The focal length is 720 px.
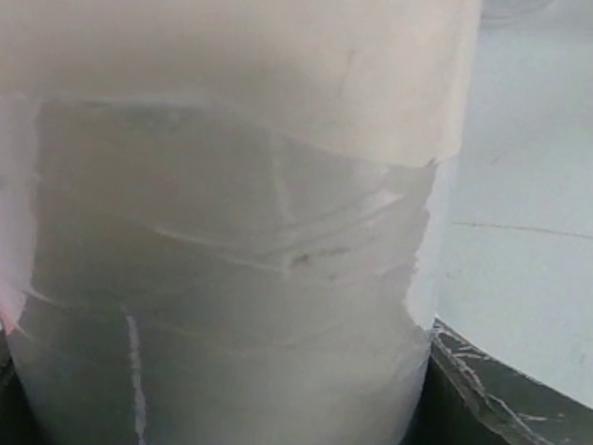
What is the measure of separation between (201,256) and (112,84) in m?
0.020

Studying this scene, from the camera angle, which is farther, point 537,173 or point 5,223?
point 537,173

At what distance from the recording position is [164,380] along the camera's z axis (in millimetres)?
85

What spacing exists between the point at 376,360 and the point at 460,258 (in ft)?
1.016

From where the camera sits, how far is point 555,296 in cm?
36.7

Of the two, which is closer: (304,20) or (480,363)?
(304,20)

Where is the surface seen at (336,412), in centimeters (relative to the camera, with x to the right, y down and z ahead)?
(0.5, 2.5, 9.5)

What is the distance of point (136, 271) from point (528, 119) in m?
0.374

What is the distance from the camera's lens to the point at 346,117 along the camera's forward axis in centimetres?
7.3

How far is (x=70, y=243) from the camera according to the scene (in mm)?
76

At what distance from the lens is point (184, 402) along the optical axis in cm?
8.7

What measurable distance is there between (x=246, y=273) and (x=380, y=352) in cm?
2.6

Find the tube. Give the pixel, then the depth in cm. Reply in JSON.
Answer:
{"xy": [189, 154], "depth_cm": 7.0}

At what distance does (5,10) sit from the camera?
6.5 cm

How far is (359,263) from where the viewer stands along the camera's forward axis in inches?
3.27

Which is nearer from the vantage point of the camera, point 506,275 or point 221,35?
point 221,35

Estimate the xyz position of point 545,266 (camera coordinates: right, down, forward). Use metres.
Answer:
(0.126, 0.023, 0.375)

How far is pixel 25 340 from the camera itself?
0.295 feet
